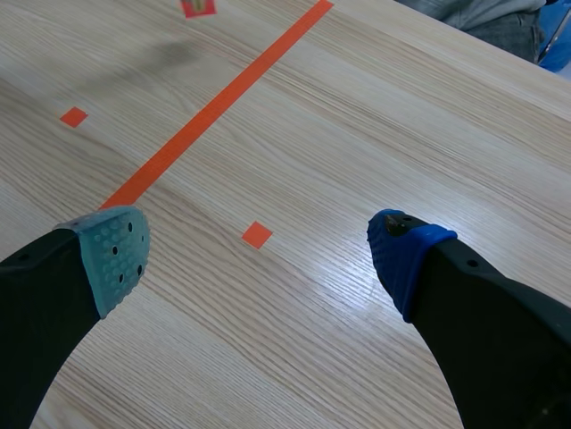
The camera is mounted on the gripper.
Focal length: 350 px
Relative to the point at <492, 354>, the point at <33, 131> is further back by 25.6 centimetres.
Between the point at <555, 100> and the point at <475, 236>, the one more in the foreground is the point at <475, 236>.
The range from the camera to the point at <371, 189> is 34.3 centimetres.
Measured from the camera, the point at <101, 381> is 24.6 centimetres away.
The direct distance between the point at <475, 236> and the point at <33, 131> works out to 43.4 centimetres.
